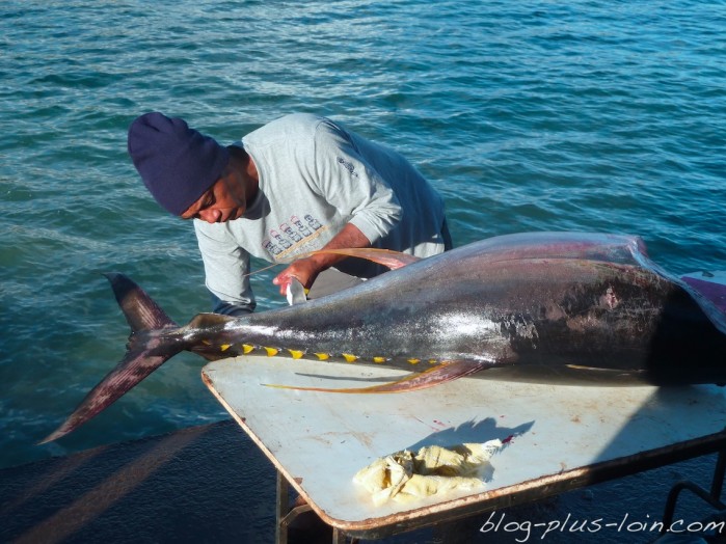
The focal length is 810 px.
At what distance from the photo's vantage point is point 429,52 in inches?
587

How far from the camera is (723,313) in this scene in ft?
11.6

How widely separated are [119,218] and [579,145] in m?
6.21

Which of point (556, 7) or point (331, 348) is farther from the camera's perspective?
point (556, 7)

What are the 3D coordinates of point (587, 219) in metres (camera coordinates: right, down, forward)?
(2.53, -0.59, 9.16)

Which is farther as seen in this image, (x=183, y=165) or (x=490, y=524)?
(x=490, y=524)

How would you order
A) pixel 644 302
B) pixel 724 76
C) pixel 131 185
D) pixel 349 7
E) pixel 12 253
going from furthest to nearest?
pixel 349 7 → pixel 724 76 → pixel 131 185 → pixel 12 253 → pixel 644 302

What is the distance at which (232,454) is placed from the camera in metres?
4.68

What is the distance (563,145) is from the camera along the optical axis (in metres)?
11.2

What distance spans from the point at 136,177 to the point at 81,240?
160 centimetres

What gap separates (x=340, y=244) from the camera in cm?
357

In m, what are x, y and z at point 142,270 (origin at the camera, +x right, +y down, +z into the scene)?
(-2.13, -0.02, 7.87)

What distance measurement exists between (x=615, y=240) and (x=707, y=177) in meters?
7.84

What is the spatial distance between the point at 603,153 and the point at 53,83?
8.25 m

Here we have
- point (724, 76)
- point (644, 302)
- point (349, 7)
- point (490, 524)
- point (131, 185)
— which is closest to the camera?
point (644, 302)

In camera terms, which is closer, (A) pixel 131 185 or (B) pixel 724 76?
(A) pixel 131 185

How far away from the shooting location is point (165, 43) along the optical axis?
587 inches

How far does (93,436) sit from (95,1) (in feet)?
45.2

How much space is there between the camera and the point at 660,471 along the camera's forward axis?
4.43 metres

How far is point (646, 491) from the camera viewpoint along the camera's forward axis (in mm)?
4245

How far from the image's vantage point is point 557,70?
14.2 m

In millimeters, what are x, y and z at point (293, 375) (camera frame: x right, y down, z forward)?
(-289, 429, 3369)

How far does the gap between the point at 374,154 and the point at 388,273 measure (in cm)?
77
